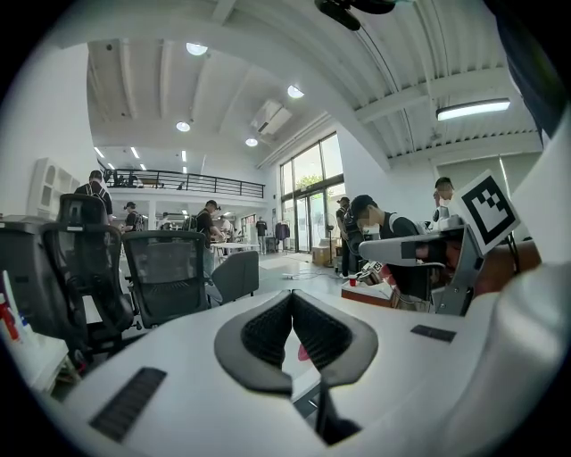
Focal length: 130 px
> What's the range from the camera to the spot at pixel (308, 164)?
Close to 4992 mm.
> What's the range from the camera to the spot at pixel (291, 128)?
Close to 4567 mm.
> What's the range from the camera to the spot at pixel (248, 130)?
Close to 4772 mm.
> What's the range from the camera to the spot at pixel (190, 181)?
Close to 4682 mm.
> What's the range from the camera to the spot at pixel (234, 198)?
Close to 5784 mm.
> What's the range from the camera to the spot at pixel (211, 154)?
Close to 4911 mm.
